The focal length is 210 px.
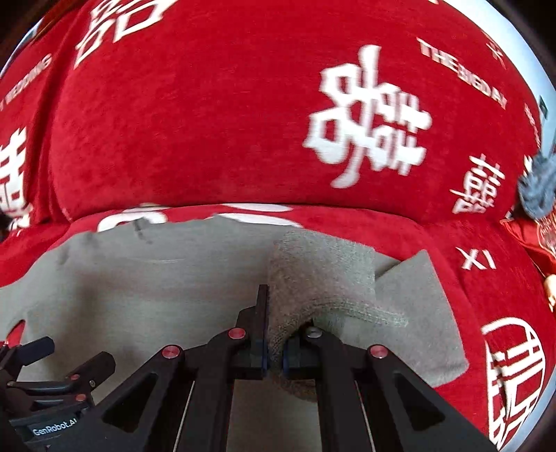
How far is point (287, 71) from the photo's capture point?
0.20m

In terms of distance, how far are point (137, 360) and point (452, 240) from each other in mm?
525

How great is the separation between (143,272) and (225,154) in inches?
6.79

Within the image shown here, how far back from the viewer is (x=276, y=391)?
5.23 inches

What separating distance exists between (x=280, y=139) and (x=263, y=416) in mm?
278

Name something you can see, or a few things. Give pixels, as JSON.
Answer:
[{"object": "red embroidered cushion", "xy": [535, 236]}, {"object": "blue-grey cloth", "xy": [539, 188]}]

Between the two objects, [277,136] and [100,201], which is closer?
[277,136]

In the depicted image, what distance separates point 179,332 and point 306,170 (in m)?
0.24

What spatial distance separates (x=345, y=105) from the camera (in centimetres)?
21.6

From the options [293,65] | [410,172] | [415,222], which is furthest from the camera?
[415,222]

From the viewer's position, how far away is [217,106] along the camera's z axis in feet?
0.69

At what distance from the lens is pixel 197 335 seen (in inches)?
6.47

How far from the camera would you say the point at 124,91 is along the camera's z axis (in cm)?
18.3

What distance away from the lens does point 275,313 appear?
8.7cm

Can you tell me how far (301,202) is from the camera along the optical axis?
32.3 centimetres

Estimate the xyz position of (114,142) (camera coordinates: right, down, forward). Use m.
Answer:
(-0.222, -0.134, 0.215)

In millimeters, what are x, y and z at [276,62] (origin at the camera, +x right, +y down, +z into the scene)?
(4, -205, 189)

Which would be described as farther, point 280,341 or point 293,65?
point 293,65
